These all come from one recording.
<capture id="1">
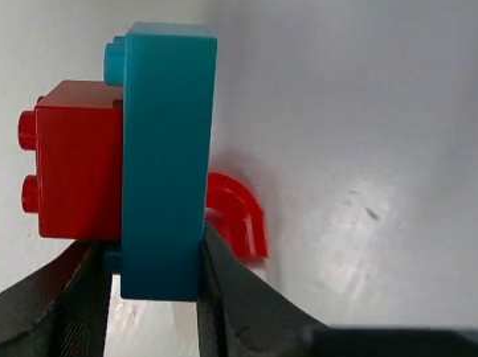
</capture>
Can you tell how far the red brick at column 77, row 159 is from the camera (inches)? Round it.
4
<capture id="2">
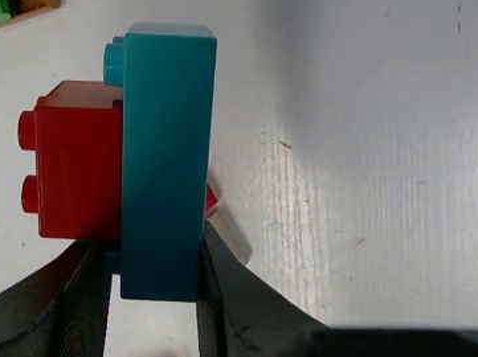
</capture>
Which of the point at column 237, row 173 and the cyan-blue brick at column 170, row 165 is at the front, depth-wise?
cyan-blue brick at column 170, row 165
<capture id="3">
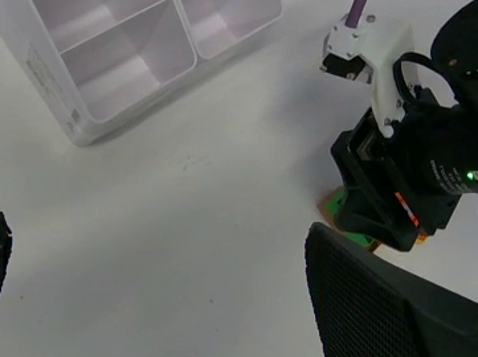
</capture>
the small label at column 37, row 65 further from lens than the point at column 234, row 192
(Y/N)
N
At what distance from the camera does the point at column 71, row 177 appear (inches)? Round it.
15
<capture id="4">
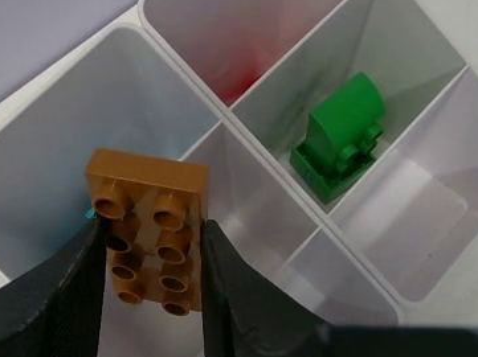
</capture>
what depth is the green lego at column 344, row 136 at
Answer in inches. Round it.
10
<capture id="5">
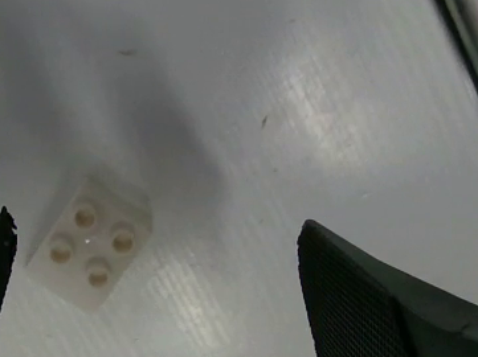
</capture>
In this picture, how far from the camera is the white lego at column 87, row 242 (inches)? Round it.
7
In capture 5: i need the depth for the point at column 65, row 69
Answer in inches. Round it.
7
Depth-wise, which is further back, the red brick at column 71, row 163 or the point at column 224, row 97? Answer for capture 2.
point at column 224, row 97
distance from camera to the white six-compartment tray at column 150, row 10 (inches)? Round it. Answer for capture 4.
8
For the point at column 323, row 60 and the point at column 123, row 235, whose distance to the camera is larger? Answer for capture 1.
point at column 323, row 60
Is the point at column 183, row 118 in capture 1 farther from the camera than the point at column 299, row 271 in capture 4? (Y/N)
N
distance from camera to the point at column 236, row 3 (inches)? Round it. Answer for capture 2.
10
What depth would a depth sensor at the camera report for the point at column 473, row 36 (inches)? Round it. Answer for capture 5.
8
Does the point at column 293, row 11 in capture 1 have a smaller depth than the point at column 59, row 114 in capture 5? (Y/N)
N
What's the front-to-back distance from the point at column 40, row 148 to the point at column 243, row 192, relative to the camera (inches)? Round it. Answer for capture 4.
2
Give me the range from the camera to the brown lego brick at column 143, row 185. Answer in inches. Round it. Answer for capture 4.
5
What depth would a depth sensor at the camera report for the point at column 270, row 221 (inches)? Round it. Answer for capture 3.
18
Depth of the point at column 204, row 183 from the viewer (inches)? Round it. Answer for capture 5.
8
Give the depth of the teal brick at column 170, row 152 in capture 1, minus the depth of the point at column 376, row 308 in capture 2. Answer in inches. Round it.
-6
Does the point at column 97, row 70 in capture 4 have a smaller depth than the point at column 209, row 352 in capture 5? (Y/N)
Y
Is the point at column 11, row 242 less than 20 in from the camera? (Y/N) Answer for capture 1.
Y
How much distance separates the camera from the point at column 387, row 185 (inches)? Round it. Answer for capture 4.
12
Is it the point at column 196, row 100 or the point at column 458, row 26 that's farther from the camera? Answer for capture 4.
point at column 458, row 26
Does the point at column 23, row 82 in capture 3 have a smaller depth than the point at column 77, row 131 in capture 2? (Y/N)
N
